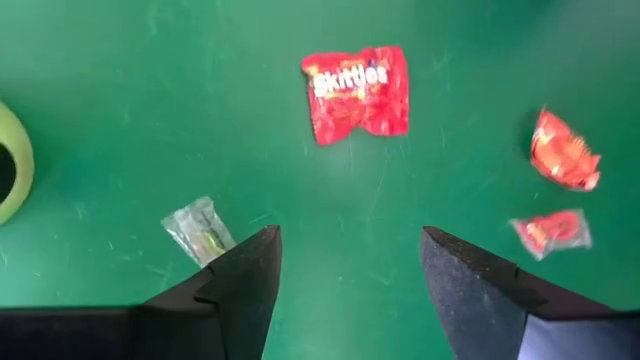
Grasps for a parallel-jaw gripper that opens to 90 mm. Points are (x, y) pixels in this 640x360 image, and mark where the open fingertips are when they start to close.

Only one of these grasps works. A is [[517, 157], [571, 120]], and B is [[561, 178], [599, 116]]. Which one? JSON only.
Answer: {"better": "A", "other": "finger_hits_object"}

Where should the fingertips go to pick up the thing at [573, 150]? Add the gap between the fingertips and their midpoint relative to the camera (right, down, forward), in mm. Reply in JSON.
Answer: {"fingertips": [[535, 181], [575, 128]], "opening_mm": 58, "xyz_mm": [202, -25, 278]}

